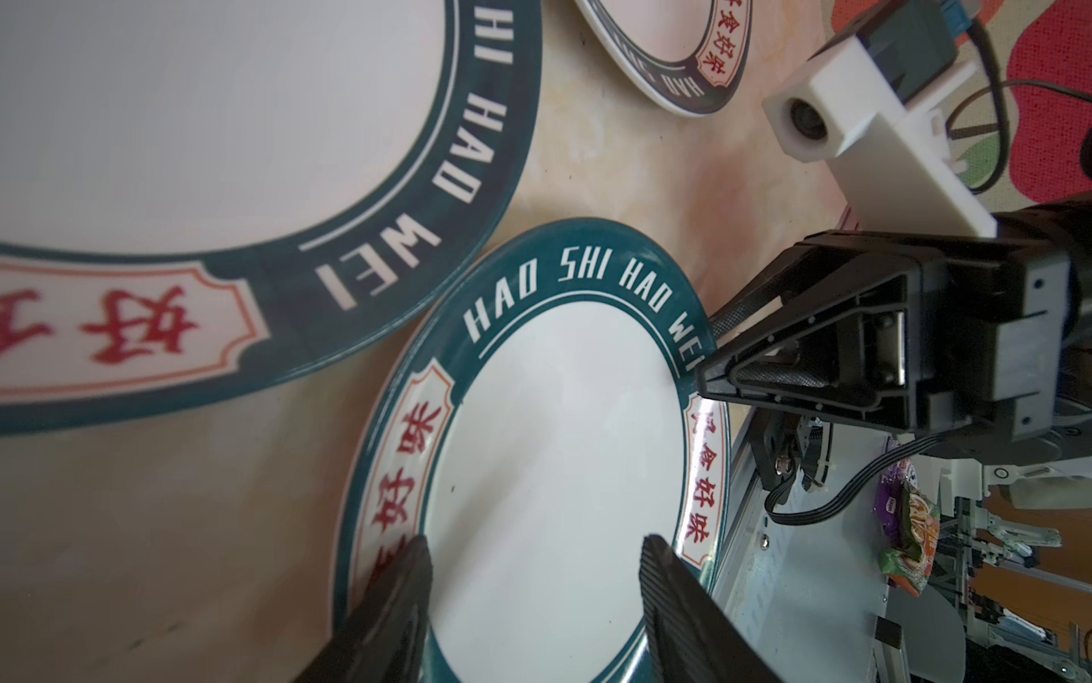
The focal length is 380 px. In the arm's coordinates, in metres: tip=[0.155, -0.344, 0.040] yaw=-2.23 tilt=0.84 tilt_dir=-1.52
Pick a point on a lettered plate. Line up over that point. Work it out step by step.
Lettered plate: pixel (263, 164)
Where the gripper would land: (478, 520)
Offset right in the image: about -0.054 m
Offset up in the image: about 0.082 m
Image right, in the arm's axes = (cos(yaw), sin(yaw)) = (cos(-2.23), sin(-2.23)) = (-0.612, -0.790)
Image up, in the arm's axes = (-sin(yaw), cos(yaw)) = (0.790, -0.612)
Move = offset right * image right + offset up * image up = -0.054 * (-0.612, -0.790) + 0.082 * (0.790, -0.612) = (0.098, -0.008) m
New position = tip + move = (0.155, -0.344) + (0.098, -0.008) = (0.253, -0.352) m
Length of the move = sqrt(0.098^2 + (-0.008)^2) = 0.098 m
Lined up before the move (within 0.02 m)? 0.098 >= 0.02, so no
